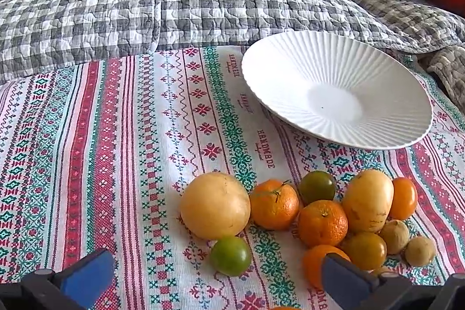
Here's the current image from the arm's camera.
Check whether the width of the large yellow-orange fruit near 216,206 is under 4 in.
Yes.

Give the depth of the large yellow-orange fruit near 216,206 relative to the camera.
8.7 in.

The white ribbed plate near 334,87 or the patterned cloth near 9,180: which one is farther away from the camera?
The white ribbed plate.

